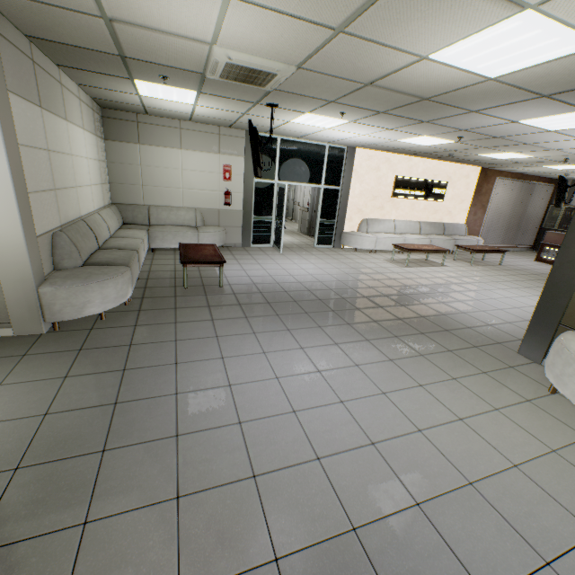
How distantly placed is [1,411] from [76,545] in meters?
1.48

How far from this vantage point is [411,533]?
1762 millimetres

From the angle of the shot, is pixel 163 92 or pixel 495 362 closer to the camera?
pixel 495 362

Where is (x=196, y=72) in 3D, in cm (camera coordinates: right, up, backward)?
(-126, 298, -398)

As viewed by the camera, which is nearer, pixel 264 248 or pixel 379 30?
pixel 379 30

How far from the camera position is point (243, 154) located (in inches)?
324

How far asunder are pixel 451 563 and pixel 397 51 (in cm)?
412

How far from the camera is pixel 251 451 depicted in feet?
7.22

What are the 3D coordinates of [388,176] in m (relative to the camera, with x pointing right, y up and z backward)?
(3.53, 3.88, -10.05)

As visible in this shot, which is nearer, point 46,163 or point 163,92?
point 46,163

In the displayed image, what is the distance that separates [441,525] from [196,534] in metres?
1.51

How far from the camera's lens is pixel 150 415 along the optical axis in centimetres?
244

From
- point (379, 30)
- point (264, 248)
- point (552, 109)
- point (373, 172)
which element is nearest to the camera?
point (379, 30)

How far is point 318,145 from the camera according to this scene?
8914 millimetres

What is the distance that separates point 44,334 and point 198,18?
3.77 meters

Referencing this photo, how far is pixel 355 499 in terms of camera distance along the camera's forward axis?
1.92 m

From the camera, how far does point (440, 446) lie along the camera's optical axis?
94.7 inches

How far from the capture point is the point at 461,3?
2.09m

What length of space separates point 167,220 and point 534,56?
7618mm

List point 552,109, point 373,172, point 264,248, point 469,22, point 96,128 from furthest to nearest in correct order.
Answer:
point 373,172
point 264,248
point 96,128
point 552,109
point 469,22

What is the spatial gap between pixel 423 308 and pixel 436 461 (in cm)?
355

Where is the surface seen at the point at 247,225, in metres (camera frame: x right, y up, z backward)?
(-1.24, 1.94, -8.94)

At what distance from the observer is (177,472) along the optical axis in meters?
2.00
